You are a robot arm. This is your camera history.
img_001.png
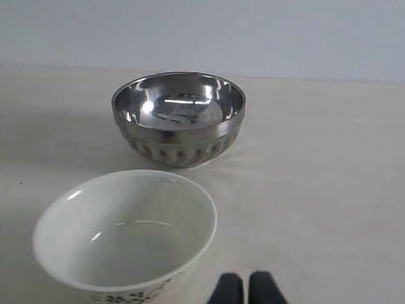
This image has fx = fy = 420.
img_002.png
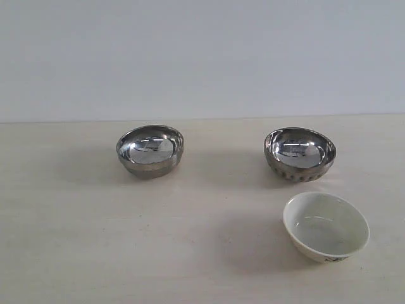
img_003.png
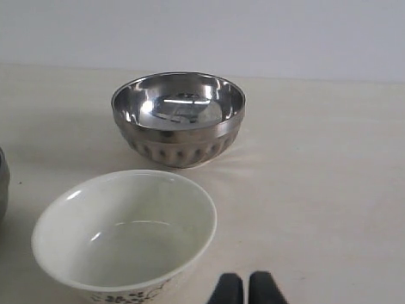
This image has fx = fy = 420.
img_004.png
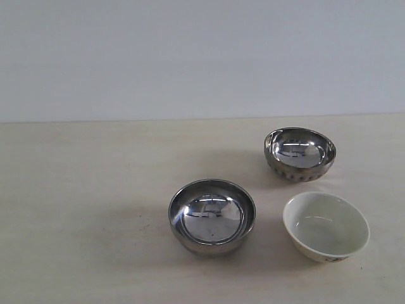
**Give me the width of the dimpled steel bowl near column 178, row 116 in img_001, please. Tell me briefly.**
12.7 centimetres, roughly.

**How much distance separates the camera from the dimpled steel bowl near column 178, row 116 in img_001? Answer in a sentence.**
I'd estimate 47.9 centimetres.

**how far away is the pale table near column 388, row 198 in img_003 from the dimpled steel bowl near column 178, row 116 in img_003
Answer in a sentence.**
That's roughly 24.2 centimetres.

